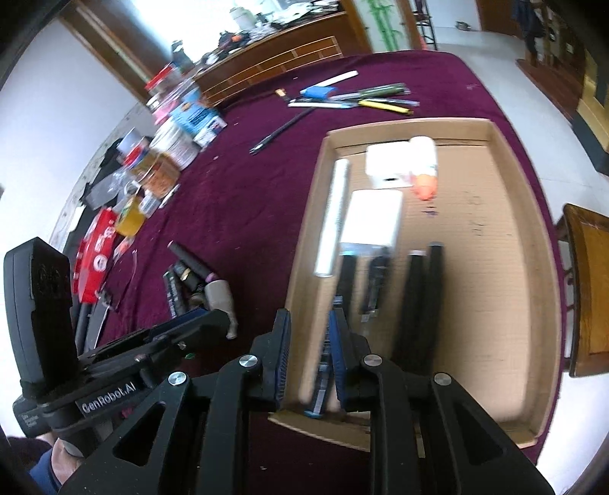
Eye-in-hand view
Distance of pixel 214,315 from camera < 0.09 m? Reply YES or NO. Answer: NO.
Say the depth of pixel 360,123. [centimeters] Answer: 30.1 cm from the camera.
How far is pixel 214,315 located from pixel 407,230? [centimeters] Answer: Best guess: 17.5 cm.
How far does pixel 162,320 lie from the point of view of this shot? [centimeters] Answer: Roughly 29.9 cm from the viewpoint.
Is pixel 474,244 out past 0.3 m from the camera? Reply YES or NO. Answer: NO.
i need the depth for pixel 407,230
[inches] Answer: 7.9 in from the camera.
